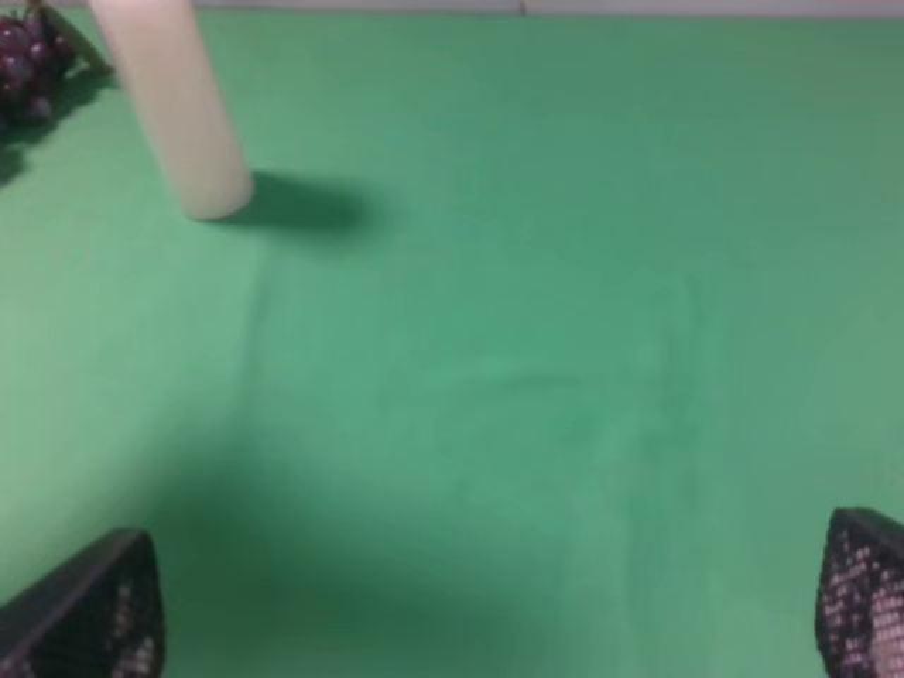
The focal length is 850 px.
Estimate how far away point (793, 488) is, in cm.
37.8
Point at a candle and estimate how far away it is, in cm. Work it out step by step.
Position in the image: (156, 41)
Endpoints: (139, 115), (216, 84)
Size in pixels = √((216 - 139)² + (115 - 84)²) = 83 px
Real size ≈ 4.7 cm
Depth = focal length · real size / size in pixels = 850 · 4.7 / 83 = 48.1 cm
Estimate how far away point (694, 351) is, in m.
0.432
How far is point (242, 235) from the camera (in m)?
0.523
